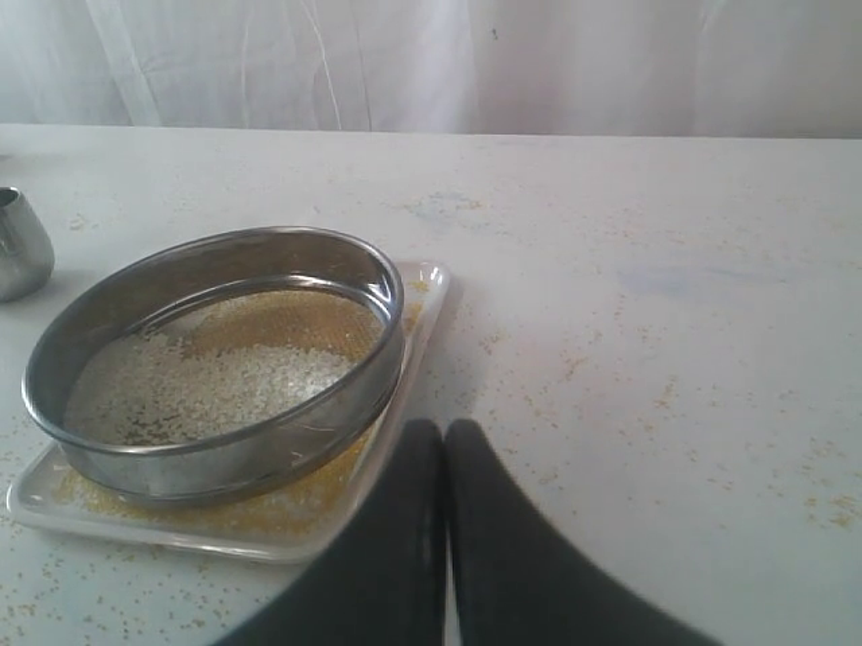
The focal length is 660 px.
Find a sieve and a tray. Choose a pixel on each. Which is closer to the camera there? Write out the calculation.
Sieve: at (313, 290), depth ≈ 46.3 cm
Tray: at (283, 525), depth ≈ 31.4 cm
Comparison: 31.4 < 46.3
Closer to the camera: tray
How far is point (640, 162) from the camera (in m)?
0.62
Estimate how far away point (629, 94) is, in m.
0.72
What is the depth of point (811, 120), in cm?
67.6
